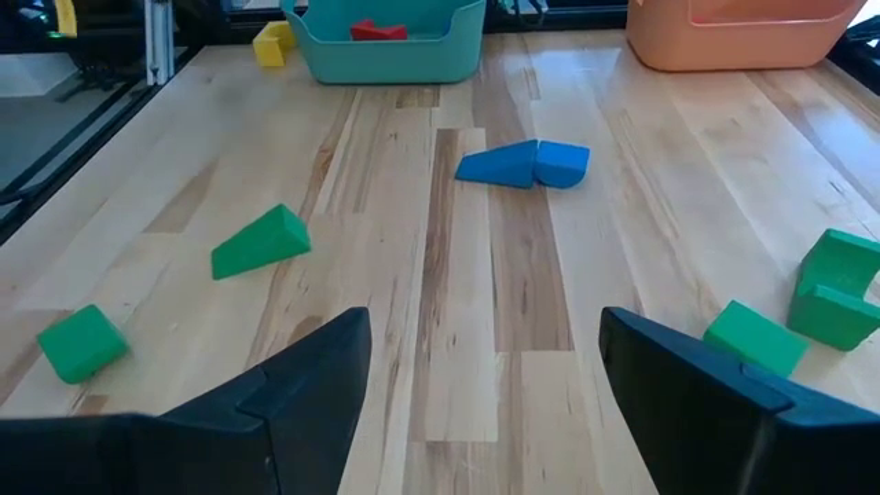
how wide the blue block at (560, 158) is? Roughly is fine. 4 centimetres or so.
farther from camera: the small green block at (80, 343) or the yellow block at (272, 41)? My answer is the yellow block.
